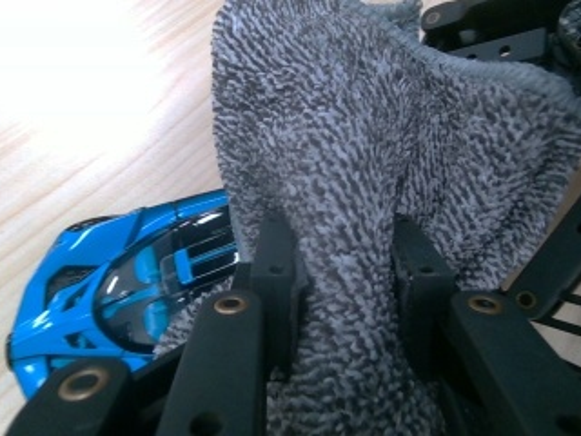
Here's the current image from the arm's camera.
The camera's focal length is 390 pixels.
What depth would a depth sensor at the camera report for point x=295, y=126?

Approximately 90 mm.

At what distance from the camera does point x=255, y=146 appear?

About 96 mm.

What is the direct line distance between point x=122, y=120 and point x=238, y=362?

The distance is about 170 mm.

what's the real distance point x=238, y=39 to point x=295, y=126

29 mm or so.

Is point x=238, y=39 further away from the camera than point x=238, y=362? Answer yes or no.

Yes.

Is it more than 95 mm from the camera to point x=97, y=360? Answer yes or no.

No.

